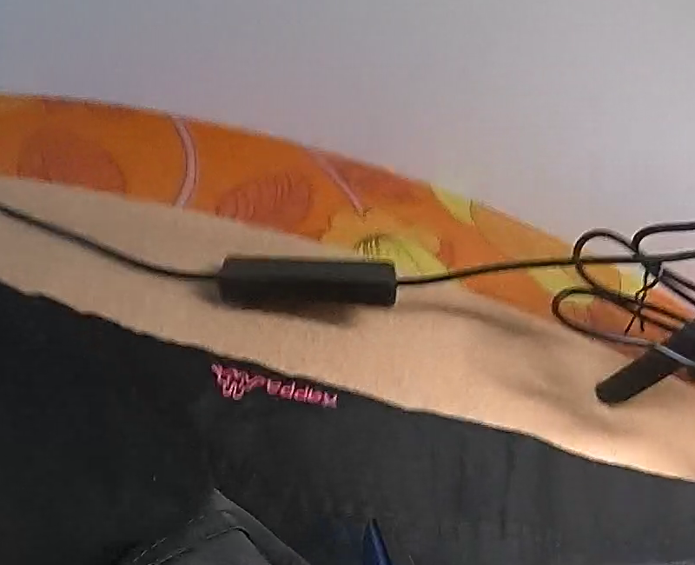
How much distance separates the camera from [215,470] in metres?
0.152

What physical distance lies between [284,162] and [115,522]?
21.2cm

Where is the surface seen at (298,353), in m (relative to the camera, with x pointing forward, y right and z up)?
(0.199, -0.019, -0.027)

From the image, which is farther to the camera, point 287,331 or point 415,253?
point 415,253

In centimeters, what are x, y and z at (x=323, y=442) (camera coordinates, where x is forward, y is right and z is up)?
(16.9, -0.8, -5.2)

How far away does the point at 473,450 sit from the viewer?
0.594ft

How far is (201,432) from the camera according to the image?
0.523ft

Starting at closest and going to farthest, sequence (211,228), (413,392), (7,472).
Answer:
(7,472), (413,392), (211,228)

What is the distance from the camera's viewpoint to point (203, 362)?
179 mm

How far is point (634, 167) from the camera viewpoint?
0.913 feet

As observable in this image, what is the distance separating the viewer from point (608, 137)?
0.271 m

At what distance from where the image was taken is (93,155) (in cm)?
25.8

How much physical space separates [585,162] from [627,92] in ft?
0.172

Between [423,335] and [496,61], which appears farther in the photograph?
[496,61]

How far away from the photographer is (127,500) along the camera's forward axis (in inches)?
5.38

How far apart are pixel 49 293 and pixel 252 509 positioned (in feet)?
0.388

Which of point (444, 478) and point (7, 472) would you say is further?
point (444, 478)

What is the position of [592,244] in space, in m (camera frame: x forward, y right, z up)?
(0.319, 0.158, 0.030)

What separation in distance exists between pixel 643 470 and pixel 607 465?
34 mm

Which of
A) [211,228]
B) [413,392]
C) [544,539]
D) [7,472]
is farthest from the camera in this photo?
[211,228]

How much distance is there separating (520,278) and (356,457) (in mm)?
154

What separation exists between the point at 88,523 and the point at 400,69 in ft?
0.836

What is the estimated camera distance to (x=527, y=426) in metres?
0.208
